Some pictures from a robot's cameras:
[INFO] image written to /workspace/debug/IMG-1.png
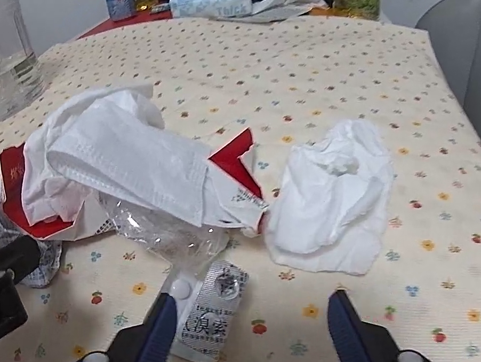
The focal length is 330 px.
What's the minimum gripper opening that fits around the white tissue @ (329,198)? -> The estimated width of the white tissue @ (329,198) is 6.7 cm.
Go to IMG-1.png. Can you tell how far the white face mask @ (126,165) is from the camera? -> Along the camera's viewing axis, the white face mask @ (126,165) is 13.6 cm out.
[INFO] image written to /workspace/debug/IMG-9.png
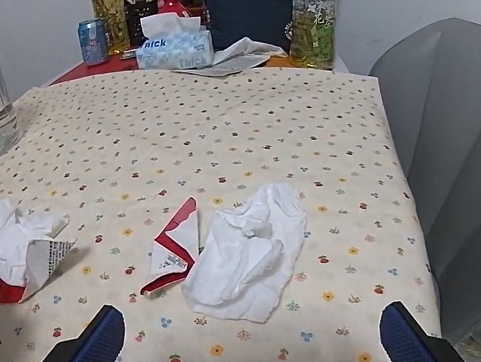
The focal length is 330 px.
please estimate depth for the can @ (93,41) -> From where the picture was taken, the can @ (93,41) is about 61.9 cm away.
